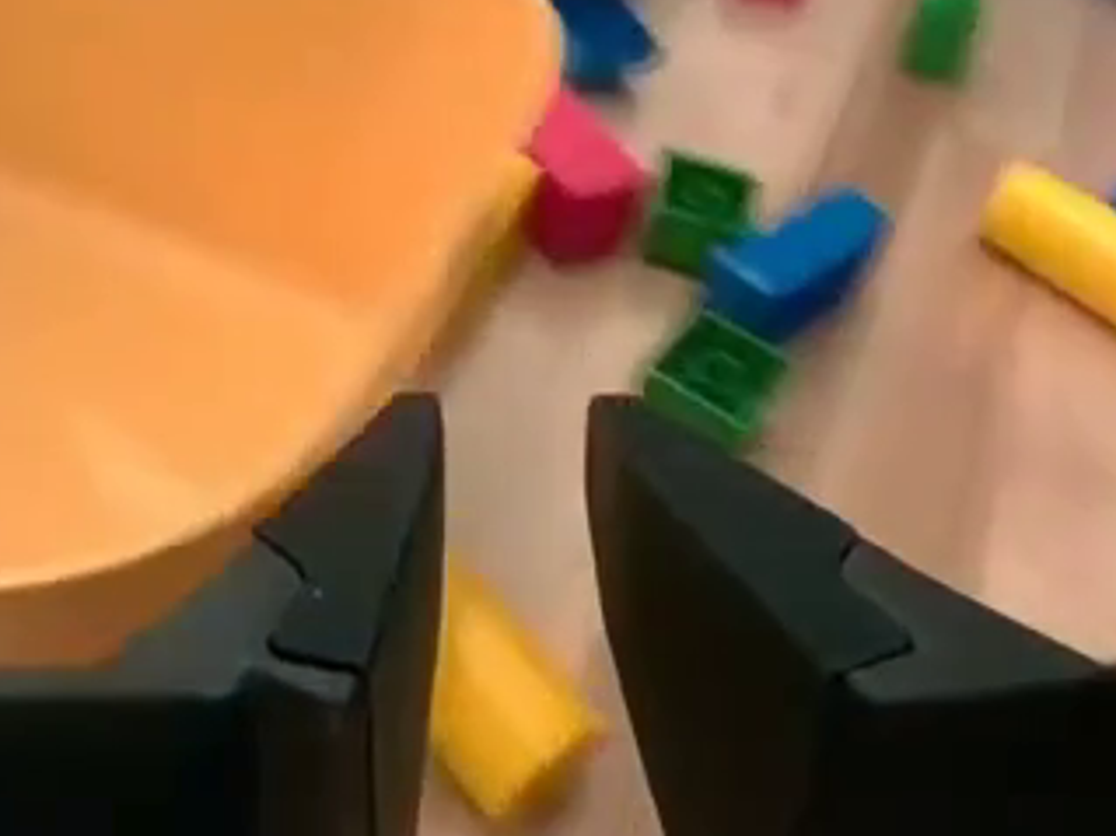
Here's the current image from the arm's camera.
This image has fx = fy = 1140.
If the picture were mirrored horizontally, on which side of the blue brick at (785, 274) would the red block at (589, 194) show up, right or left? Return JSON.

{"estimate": "right"}

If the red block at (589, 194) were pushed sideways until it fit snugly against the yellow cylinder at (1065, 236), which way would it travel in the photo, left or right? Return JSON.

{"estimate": "right"}

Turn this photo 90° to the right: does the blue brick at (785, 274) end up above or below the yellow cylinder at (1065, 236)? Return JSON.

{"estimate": "above"}

